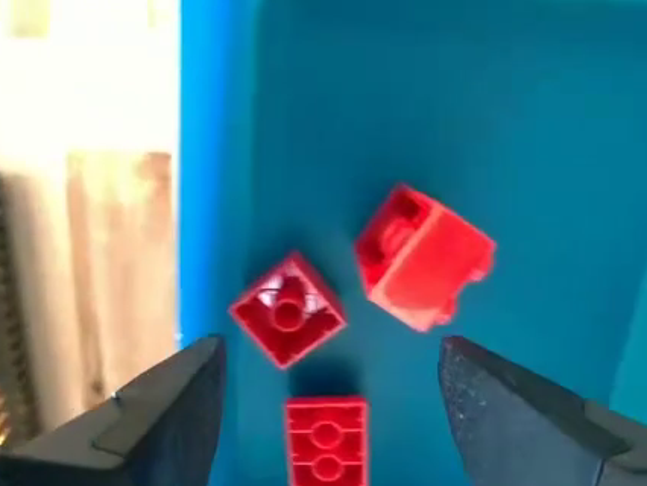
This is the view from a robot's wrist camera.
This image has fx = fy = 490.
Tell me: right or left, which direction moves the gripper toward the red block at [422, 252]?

Right.

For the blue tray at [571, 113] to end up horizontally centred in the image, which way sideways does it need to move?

Left.

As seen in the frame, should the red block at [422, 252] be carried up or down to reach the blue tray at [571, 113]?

Up.

